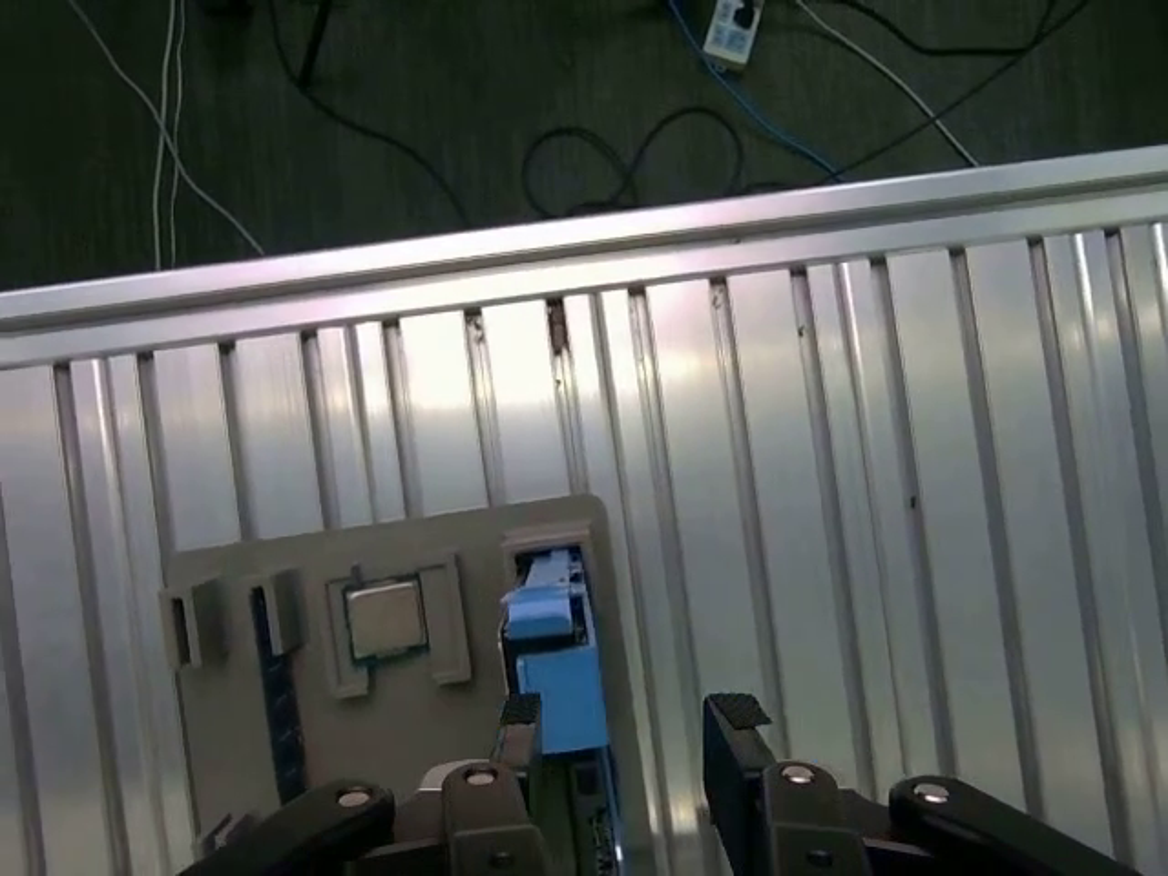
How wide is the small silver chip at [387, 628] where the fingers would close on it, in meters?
0.032 m.

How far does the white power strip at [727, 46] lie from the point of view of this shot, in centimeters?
119.2 cm.

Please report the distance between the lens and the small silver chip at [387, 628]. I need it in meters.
0.327 m.

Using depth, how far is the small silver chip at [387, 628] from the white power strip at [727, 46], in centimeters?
118.9 cm.

